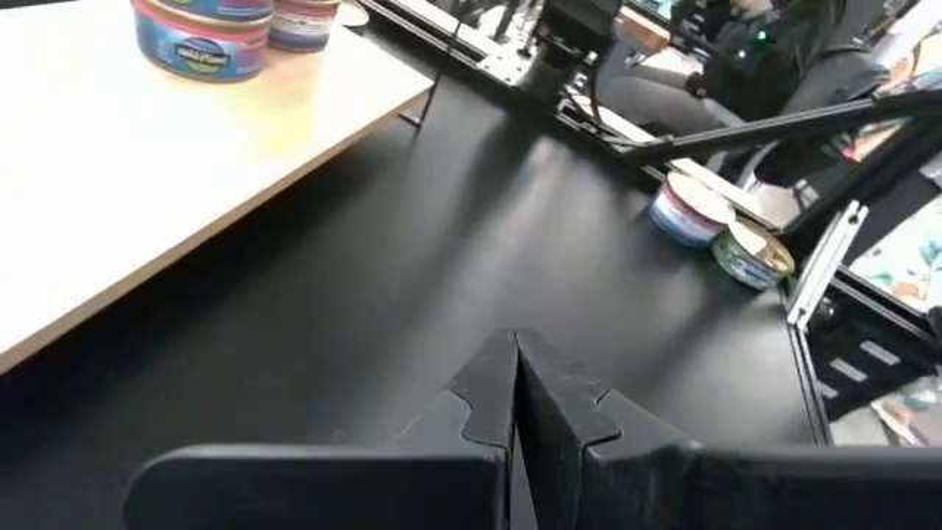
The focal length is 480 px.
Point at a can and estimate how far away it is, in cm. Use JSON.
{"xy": [692, 212], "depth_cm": 50.3}
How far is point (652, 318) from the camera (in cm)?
41.0
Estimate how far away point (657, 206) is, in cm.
52.7
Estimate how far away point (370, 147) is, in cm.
41.6
